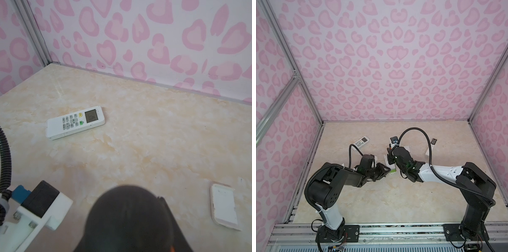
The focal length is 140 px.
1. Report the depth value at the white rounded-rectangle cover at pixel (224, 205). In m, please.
0.216
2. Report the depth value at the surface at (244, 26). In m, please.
0.298
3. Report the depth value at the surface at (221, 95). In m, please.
0.407
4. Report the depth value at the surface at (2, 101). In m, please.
0.426
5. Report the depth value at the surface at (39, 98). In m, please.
0.426
